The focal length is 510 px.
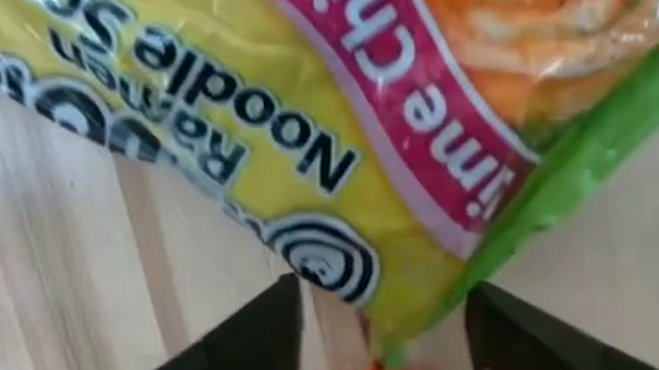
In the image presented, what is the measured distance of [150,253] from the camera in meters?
0.133

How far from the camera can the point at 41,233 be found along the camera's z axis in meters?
0.139

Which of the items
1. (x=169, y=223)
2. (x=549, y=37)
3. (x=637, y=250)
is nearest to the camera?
(x=549, y=37)

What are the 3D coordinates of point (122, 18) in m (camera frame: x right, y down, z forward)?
(-0.030, -0.024, 0.077)

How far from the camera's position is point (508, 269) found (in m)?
0.117

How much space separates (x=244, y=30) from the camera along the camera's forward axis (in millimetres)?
77

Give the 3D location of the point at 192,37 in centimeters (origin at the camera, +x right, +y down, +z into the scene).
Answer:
(-2.0, -2.2, 7.7)

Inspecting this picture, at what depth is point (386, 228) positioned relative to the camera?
88 millimetres

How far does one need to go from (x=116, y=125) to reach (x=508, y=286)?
8.9cm

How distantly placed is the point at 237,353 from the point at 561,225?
78 millimetres

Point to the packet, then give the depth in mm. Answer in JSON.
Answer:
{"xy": [354, 100], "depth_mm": 81}

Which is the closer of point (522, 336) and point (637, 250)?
point (522, 336)

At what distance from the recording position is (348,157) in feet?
0.278

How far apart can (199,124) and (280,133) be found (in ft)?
0.042

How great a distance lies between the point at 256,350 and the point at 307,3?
50 millimetres

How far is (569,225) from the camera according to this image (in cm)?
11.2

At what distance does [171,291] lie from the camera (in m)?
0.134
